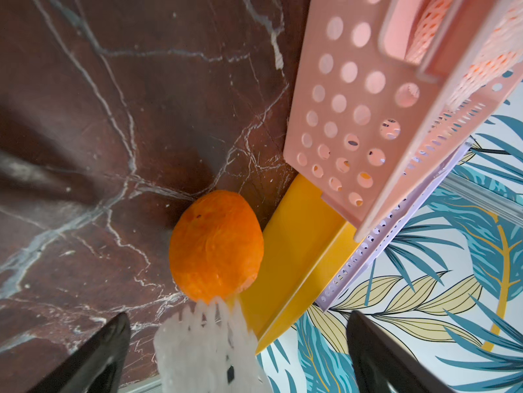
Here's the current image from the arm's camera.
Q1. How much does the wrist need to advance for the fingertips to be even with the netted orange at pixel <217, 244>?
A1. 30 millimetres

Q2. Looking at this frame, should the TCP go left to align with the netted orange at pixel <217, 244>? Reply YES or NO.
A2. YES

